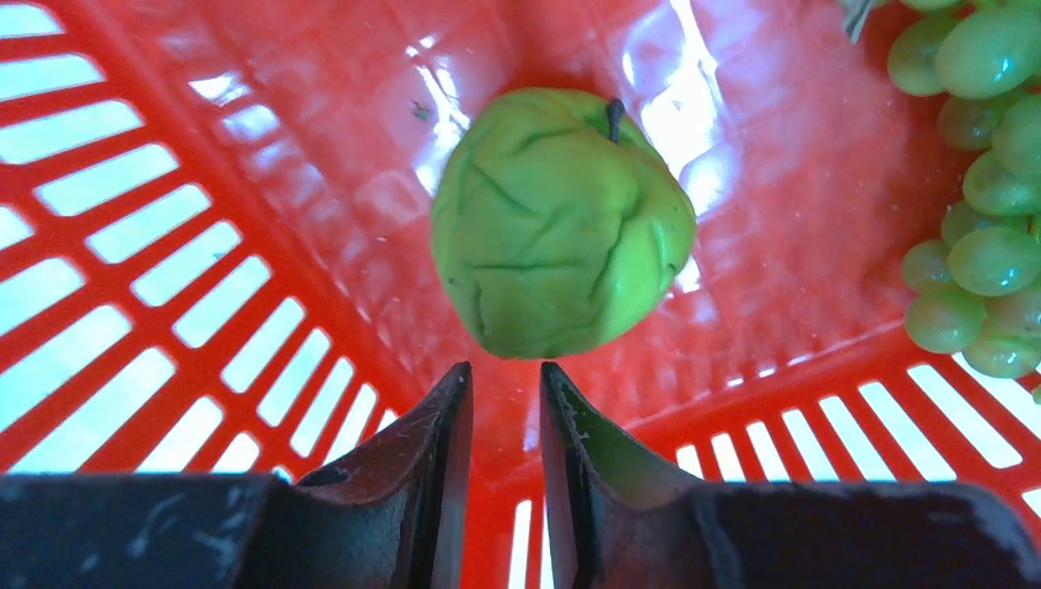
The round green pear-like toy fruit: how wide?
Answer: About 7.1 cm.
